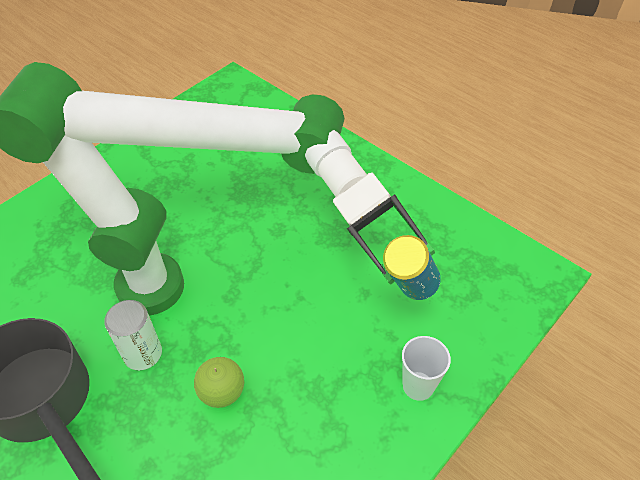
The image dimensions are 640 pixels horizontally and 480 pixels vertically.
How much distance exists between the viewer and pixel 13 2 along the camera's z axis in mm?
3329

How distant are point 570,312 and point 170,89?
1.946m

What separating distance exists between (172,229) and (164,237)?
0.078 feet

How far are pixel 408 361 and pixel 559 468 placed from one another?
3.490 ft

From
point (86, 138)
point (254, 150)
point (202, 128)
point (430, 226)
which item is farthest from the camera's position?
point (430, 226)

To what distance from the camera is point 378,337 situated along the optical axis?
1086 mm

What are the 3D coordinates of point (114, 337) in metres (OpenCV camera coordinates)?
(-0.317, 0.150, 0.965)

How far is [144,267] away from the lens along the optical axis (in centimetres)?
104.7

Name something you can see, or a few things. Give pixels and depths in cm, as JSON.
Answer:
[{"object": "can", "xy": [133, 334], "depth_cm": 96.0}]

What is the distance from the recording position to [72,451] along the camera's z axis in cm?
85.0

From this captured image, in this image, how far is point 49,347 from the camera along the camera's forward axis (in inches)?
42.03

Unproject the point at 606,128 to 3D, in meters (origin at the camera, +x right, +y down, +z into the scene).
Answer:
(1.232, -0.479, 2.691)

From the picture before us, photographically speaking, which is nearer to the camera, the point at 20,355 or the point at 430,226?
the point at 20,355

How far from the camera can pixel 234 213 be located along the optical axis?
49.79 inches

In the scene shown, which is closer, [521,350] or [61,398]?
[61,398]

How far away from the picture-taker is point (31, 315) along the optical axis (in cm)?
111.7

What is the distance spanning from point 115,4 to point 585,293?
2714 millimetres

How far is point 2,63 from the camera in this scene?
2.996 meters
